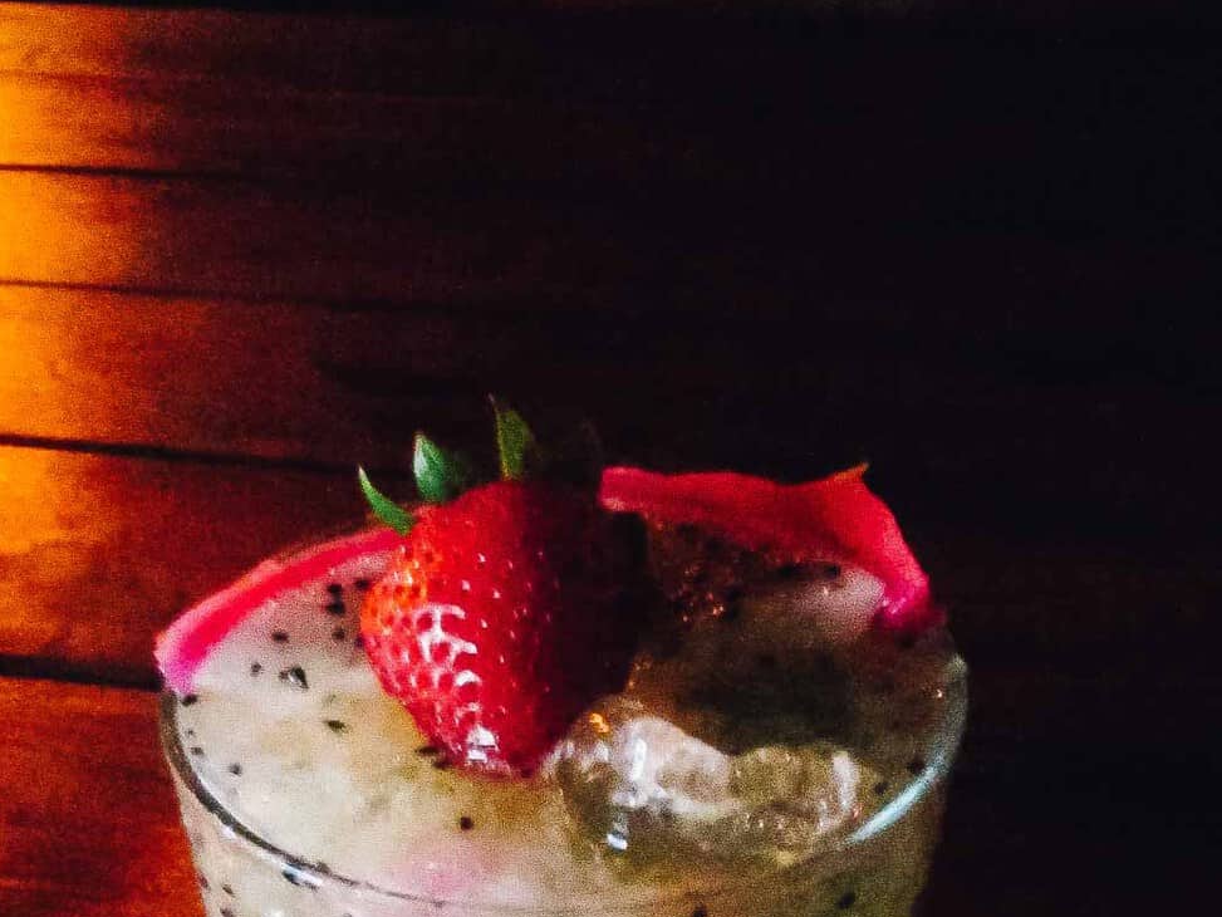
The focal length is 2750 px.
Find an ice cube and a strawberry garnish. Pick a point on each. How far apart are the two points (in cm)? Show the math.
Ice cube: at (700, 788), depth ≈ 30.0 cm
Strawberry garnish: at (501, 607), depth ≈ 30.6 cm
Difference in the image plane ≈ 3.0 cm
Depth difference = 30.6 - 30.0 = 0.6 cm
Straight-line distance = √(difference in the image plane² + depth difference²) = √(3.0² + 0.6²) = 3.1 cm
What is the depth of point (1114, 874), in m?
0.441
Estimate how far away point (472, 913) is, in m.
0.296
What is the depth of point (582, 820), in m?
0.303
